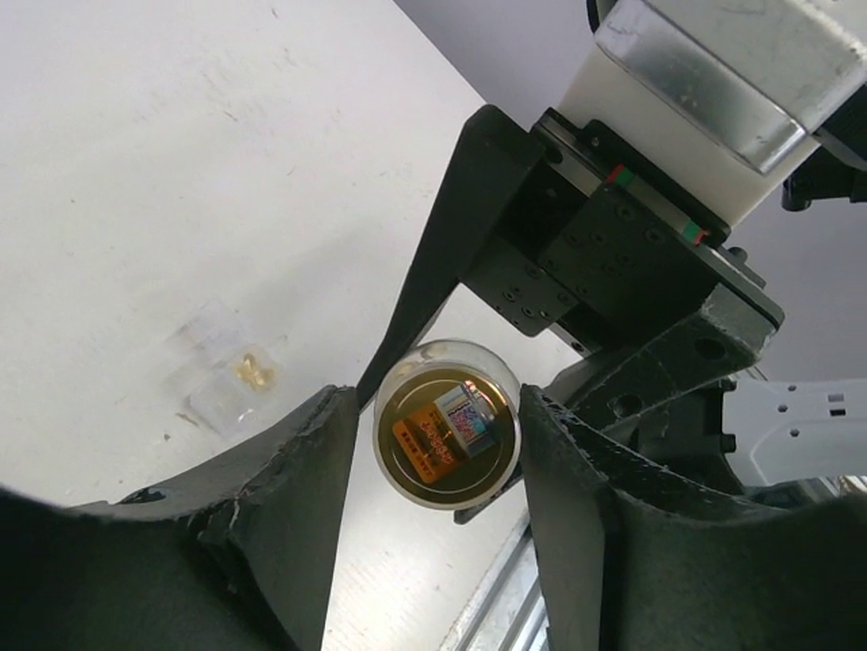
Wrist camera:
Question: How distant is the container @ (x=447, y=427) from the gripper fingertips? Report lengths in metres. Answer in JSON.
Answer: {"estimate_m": 0.012}

